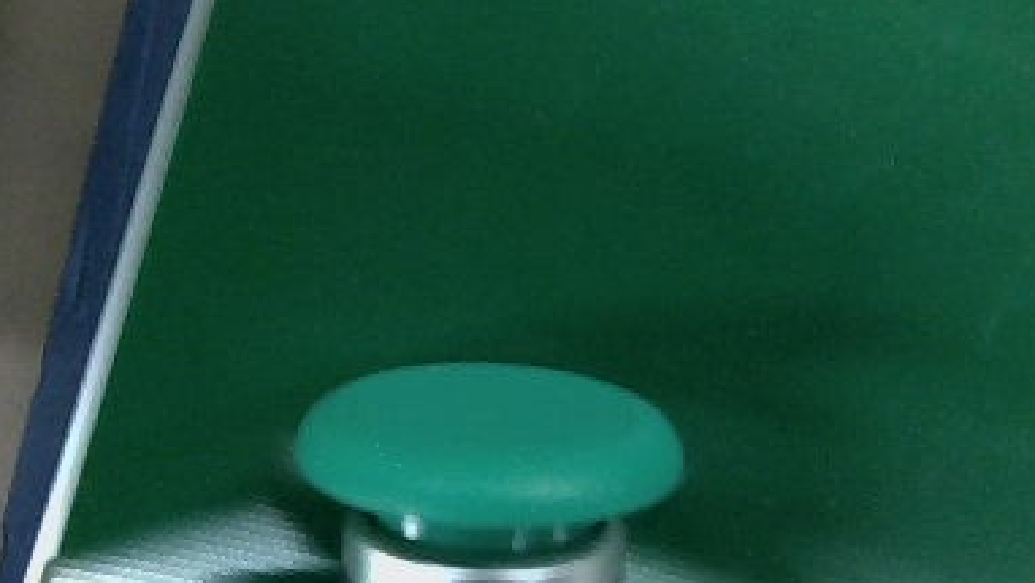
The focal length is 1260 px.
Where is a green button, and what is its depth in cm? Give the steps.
Position in the image: (516, 456)
Edge pixels: (296, 455), (681, 455)
Size in the image = 681 - 296 = 385 px
True size ≈ 4.2 cm
Depth = focal length · true size / size in the image = 1260 · 4.2 / 385 = 13.7 cm
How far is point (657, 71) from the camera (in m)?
0.140
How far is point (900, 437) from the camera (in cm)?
14.9
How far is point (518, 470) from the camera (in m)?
0.126
